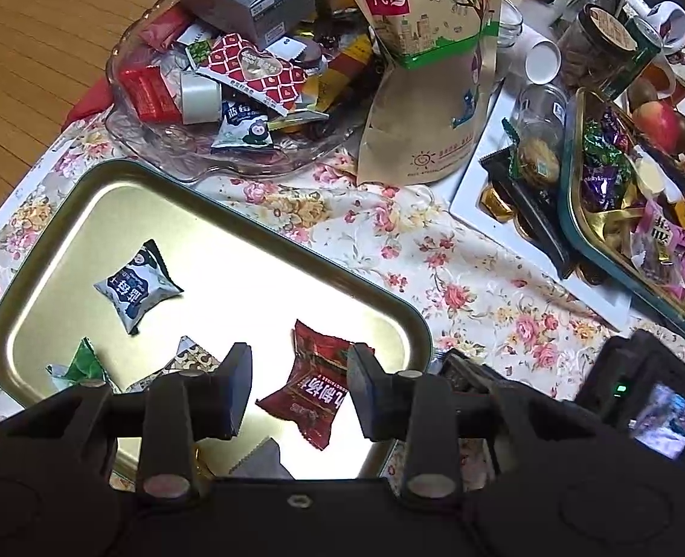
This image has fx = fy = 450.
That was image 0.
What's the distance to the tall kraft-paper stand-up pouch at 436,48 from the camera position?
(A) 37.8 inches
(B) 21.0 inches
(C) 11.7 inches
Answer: C
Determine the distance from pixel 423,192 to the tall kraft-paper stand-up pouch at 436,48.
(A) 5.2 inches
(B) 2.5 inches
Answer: A
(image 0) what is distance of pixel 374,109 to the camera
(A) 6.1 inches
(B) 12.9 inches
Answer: B
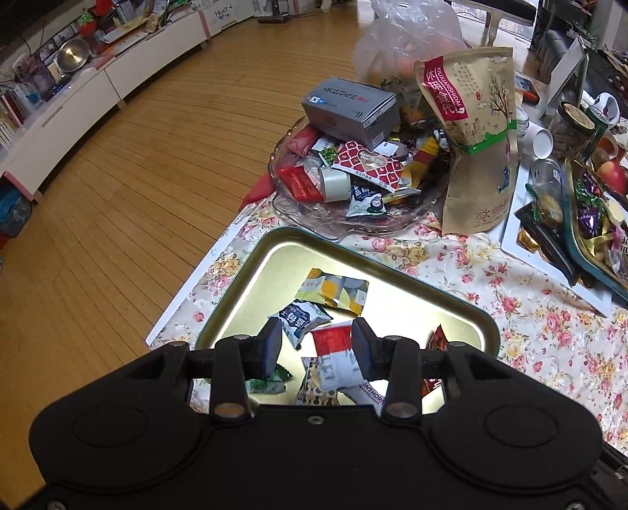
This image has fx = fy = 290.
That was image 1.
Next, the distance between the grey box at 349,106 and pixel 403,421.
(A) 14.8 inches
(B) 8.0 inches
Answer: A
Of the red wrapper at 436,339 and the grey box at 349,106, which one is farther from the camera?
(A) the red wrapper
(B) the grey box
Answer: B
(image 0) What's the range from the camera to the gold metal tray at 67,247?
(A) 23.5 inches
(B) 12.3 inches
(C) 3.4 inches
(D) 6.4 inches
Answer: B
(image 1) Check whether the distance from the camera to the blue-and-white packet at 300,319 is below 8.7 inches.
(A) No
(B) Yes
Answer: A
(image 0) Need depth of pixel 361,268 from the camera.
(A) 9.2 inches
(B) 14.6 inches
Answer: B
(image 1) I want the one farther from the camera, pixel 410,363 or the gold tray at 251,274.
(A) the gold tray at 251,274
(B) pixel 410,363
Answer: A
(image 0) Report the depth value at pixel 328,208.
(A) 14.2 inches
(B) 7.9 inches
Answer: A
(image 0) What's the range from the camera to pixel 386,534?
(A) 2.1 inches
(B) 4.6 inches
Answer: A
